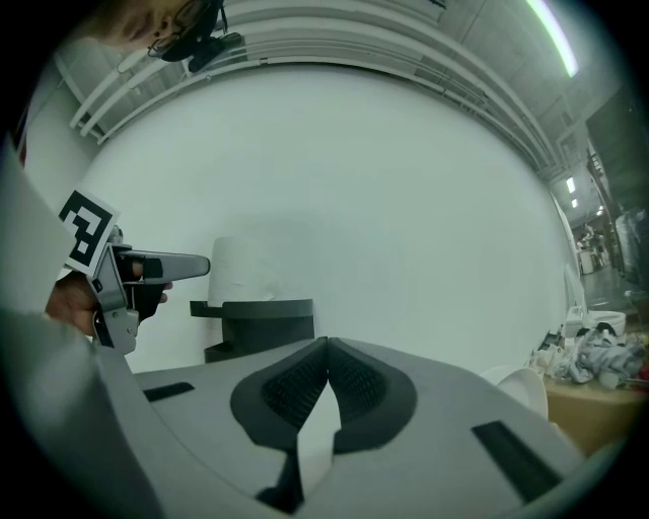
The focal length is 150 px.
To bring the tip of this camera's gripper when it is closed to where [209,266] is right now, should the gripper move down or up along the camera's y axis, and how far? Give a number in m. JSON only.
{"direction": "up", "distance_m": 0.043}

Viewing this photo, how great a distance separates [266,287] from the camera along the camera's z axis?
0.869ft

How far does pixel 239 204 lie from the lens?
0.30 metres

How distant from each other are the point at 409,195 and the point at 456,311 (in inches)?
12.34

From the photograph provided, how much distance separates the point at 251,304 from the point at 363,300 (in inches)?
7.46

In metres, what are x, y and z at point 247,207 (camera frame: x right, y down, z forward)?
(-0.167, -0.111, 0.301)

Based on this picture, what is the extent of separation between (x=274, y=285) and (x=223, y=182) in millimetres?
285

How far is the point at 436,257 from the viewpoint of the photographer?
0.32 meters

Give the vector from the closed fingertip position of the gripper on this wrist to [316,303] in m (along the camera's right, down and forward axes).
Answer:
(-0.008, 0.027, 0.157)

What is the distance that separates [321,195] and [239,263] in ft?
0.73

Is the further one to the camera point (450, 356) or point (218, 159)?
point (218, 159)

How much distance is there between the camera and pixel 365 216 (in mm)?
318

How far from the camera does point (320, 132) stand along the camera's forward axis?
38.1cm

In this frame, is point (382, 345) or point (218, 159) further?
point (218, 159)

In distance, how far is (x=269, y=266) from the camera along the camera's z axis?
27.4 centimetres

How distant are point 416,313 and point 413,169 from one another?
39.1 centimetres

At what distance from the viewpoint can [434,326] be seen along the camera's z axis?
272mm

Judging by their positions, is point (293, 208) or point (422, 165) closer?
point (293, 208)

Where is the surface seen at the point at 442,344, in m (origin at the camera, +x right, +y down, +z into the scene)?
(0.260, 0.190, 0.264)

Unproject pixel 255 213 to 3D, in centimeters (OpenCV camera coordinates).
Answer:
(-14.8, -9.5, 29.9)

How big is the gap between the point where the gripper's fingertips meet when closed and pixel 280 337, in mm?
174

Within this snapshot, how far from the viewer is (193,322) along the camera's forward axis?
23.5 cm

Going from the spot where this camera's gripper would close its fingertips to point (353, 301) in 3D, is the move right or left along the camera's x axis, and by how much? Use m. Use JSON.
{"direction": "right", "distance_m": 0.058}

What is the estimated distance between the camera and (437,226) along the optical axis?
340 millimetres

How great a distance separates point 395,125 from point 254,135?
49.0cm
